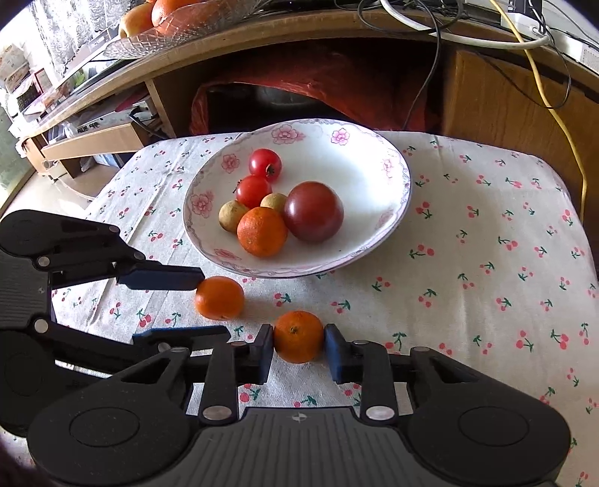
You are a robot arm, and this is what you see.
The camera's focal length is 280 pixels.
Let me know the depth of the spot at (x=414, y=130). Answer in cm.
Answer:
Around 33.9 cm.
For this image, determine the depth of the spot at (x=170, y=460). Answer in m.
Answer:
It's roughly 0.036 m from the lens.
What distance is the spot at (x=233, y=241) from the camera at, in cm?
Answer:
Maybe 20.7 cm.
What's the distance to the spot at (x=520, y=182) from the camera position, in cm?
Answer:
Its depth is about 19.8 cm.
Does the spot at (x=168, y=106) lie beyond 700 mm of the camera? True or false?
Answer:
false
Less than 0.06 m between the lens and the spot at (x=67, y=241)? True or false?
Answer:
false
